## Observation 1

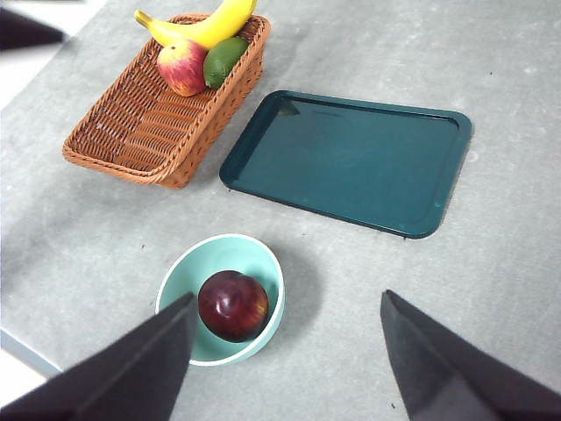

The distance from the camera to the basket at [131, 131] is 22.9 inches.
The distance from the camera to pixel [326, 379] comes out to 13.3 inches.
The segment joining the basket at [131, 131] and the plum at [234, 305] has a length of 14.3 inches.
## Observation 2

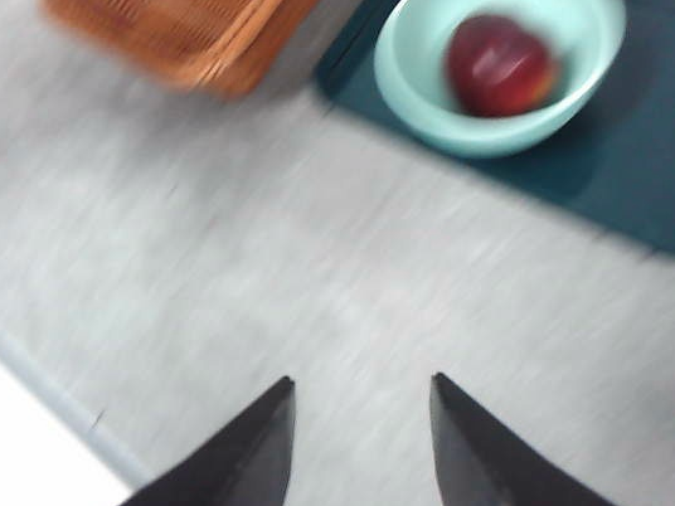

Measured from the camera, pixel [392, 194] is 13.7 inches away.
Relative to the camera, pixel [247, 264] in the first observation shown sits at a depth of 15.8 inches.
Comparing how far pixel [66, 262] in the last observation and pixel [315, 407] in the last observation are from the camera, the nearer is pixel [315, 407] in the last observation.
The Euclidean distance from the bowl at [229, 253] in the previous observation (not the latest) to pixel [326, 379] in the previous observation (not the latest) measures 5.9 inches.
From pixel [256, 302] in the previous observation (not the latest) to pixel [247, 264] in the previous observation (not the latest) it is 2.3 inches.
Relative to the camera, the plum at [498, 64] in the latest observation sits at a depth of 11.5 inches.
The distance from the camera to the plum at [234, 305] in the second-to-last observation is 13.3 inches.
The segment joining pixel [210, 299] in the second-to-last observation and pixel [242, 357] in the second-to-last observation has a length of 2.2 inches.
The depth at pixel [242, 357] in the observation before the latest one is 13.1 inches.
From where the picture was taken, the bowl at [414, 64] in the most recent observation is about 13.1 inches away.
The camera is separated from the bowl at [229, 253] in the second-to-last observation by 15.7 inches.
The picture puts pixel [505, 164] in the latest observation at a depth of 12.9 inches.
